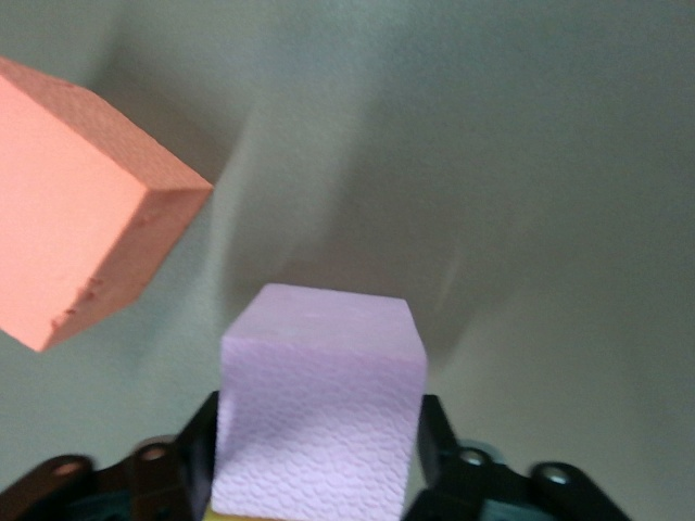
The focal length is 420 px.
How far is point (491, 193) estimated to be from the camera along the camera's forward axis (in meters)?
0.172

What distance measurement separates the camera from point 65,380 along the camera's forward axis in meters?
0.189

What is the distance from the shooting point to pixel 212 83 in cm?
16.3

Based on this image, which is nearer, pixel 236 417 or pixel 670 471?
pixel 236 417

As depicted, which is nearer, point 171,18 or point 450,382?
point 171,18

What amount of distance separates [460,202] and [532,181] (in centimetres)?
3.0

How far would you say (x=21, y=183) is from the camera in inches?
4.47

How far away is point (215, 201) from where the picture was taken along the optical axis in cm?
17.3

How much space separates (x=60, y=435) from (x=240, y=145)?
0.160 metres

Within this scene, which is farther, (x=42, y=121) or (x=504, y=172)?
(x=504, y=172)

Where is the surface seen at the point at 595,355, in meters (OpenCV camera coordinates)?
(0.109, 0.040, 0.186)

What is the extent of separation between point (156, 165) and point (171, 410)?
0.115 meters

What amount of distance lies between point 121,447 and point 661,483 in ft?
0.845

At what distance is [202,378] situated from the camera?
189 mm

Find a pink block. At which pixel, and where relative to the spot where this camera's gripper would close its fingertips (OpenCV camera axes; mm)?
(317, 402), offset (1, -23, -44)

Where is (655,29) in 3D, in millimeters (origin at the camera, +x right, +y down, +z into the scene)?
(115, -89, 159)

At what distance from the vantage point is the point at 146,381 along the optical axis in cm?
18.9

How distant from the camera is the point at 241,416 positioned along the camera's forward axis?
0.403 ft
